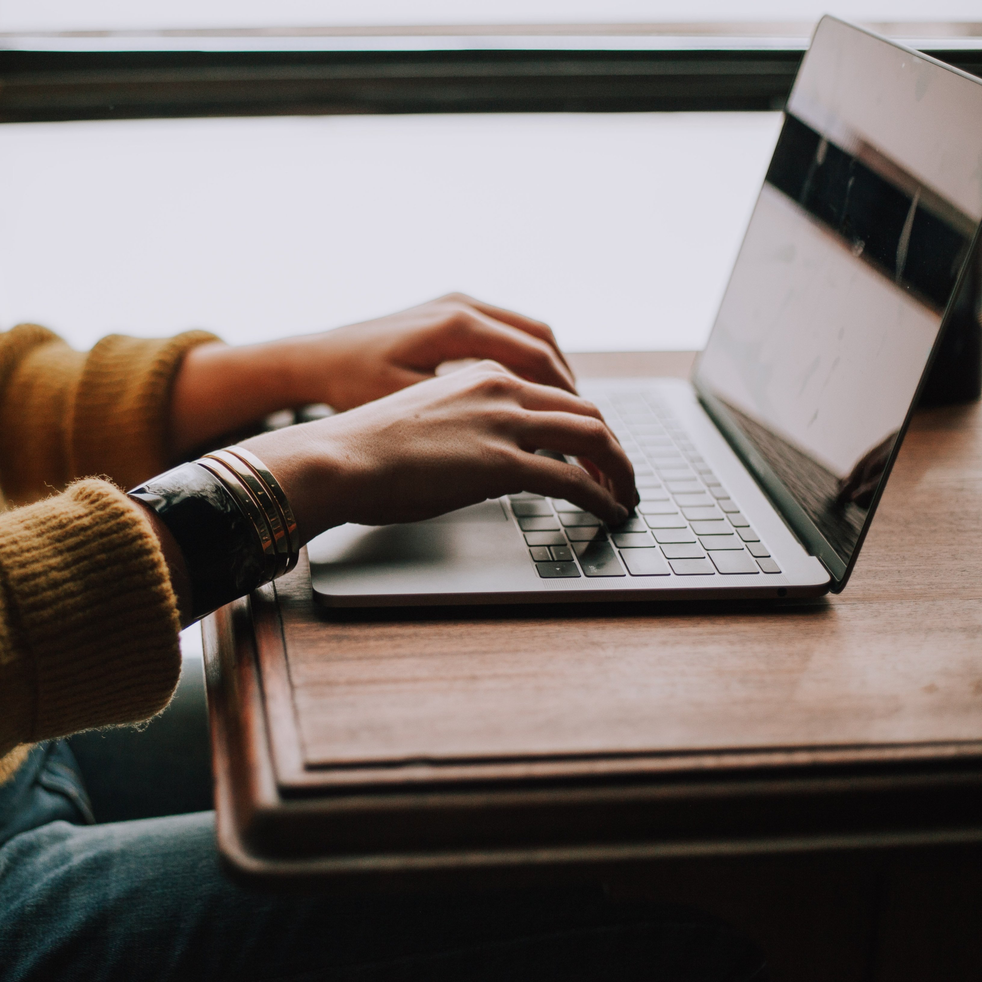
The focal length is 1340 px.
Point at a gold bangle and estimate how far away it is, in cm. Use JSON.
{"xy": [276, 497], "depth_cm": 54.1}
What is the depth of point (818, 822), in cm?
46.4
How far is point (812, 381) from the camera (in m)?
0.63
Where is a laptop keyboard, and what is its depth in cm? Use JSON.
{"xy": [661, 514], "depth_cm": 60.4}
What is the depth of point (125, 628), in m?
0.50
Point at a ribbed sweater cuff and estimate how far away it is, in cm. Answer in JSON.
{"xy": [127, 406], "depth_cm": 67.5}
